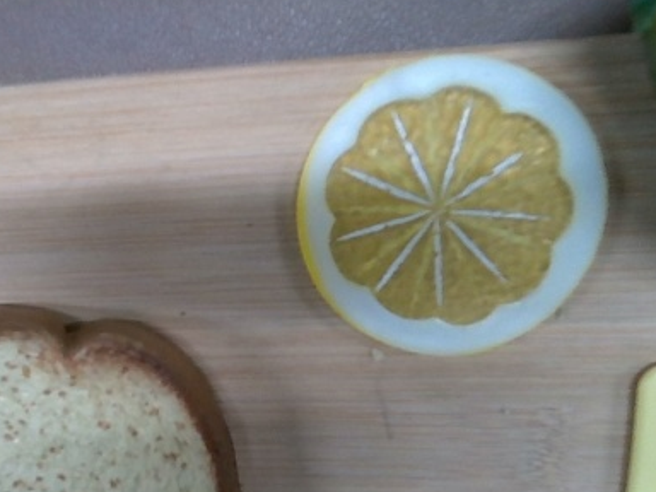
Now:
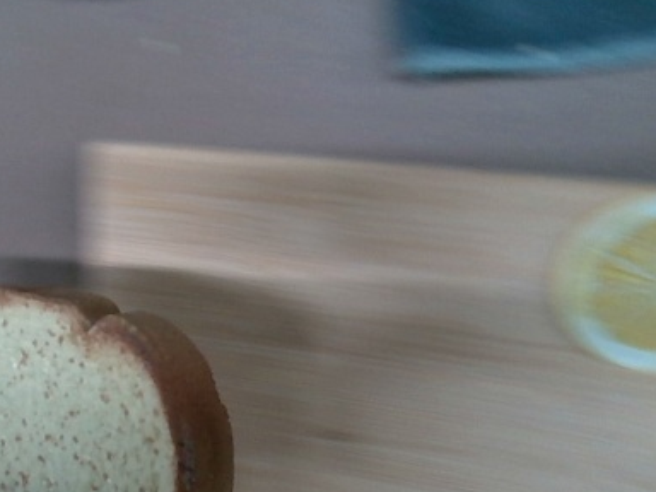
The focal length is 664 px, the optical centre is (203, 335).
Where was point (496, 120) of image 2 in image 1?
out of view
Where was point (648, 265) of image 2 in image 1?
[411, 181]
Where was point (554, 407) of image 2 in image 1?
[333, 435]
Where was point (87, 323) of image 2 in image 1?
moved
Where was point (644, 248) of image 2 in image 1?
[399, 154]
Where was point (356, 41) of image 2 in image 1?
out of view
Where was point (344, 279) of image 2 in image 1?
out of view
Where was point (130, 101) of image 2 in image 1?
out of view
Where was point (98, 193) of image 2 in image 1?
out of view
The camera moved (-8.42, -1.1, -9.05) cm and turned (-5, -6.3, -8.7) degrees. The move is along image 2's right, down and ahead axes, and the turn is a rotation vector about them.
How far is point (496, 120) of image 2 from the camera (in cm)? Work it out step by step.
Same point in image 1: out of view, so can't triangulate
Depth ≈ 22.4 cm
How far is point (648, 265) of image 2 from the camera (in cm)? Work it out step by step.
Same point in image 1: (411, 181)
Lens distortion: small
With the camera's turn undone = (411, 181) rotated by (5, 6.3, 8.7) degrees = (527, 152)
Shift in x = 527 − 648 = -121 px
Pixels from centre = 527 − 203 = 324 px
Depth = (focal length × move right − pixels from centre × move ahead) / shift = (664 × (-8.42) − 324 × (-9.05)) / (-121) = (-5590.88 − (-2932.2)) / (-121) = -2658.68 / (-121) = 22.0 cm
